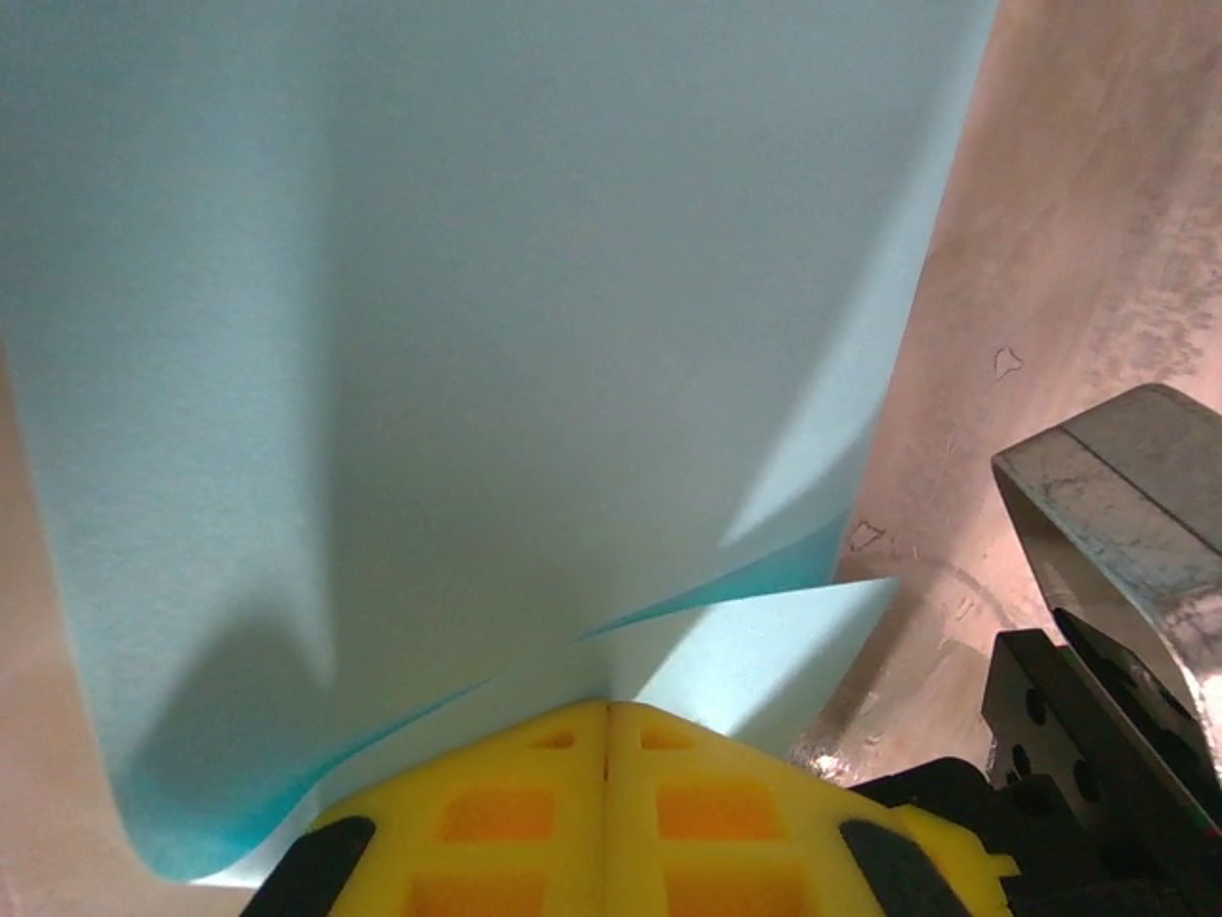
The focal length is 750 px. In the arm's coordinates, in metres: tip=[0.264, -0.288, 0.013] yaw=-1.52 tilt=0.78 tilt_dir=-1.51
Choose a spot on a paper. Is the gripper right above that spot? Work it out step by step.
Paper: at (447, 333)
Going straight down, the gripper lands at: (602, 737)
Gap right in the picture ≈ -0.018 m
Gap up in the picture ≈ 0.056 m
Picture right, in the arm's axes = (cos(yaw), sin(yaw)) = (cos(-1.52), sin(-1.52)) = (0.051, -0.999)
Picture up, in the arm's axes = (-sin(yaw), cos(yaw)) = (0.999, 0.051)
Move = gap right * picture right + gap up * picture up = -0.018 * (0.051, -0.999) + 0.056 * (0.999, 0.051) = (0.055, 0.021) m
Target = tip + move = (0.264, -0.288) + (0.055, 0.021) = (0.319, -0.267) m
Distance to move = sqrt(0.055^2 + 0.021^2) = 0.059 m
Lined up (within 0.02 m)? 0.059 >= 0.02, so no
